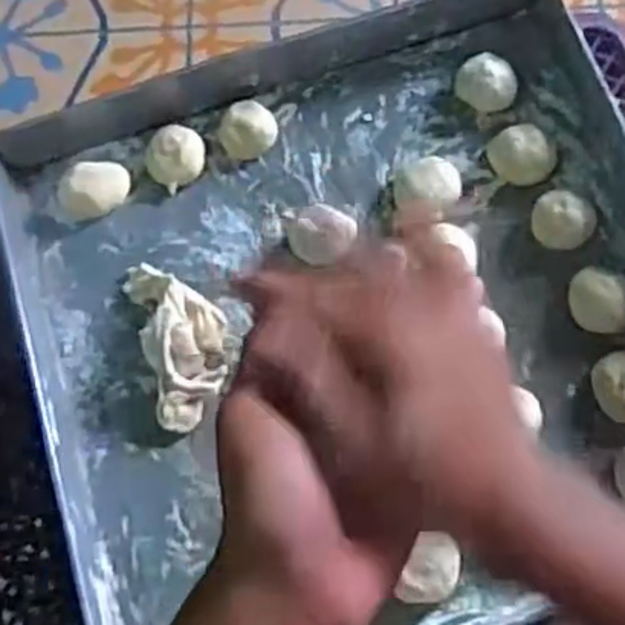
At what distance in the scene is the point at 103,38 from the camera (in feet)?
3.517

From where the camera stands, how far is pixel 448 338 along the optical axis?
0.346 metres

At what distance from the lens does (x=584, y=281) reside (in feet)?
2.108

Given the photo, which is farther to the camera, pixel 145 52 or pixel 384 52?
pixel 145 52

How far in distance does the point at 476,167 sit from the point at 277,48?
0.186 m

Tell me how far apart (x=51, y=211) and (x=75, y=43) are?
1.489ft

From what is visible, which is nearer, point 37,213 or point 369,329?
point 369,329

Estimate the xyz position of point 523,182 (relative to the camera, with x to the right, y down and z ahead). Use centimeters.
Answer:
(16.2, -10.0, 67.3)

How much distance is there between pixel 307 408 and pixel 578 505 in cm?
11.0

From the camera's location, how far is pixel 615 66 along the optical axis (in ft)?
2.314

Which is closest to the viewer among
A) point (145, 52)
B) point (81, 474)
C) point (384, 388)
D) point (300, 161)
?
point (384, 388)

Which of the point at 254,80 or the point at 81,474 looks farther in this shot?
the point at 254,80

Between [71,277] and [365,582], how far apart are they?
434mm

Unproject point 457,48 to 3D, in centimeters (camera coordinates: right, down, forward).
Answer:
(11.8, -21.5, 70.7)

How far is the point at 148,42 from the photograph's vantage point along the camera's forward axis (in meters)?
1.064

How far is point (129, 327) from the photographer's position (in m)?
0.675

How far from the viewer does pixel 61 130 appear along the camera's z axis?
2.305ft

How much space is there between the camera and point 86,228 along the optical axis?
0.698m

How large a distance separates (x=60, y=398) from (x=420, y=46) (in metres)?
0.389

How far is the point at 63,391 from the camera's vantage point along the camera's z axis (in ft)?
2.157

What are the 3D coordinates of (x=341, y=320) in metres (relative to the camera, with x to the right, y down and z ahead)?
(0.011, 0.003, 0.349)

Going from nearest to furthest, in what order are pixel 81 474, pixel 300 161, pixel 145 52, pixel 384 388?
1. pixel 384 388
2. pixel 81 474
3. pixel 300 161
4. pixel 145 52

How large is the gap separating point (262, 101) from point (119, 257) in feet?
0.550
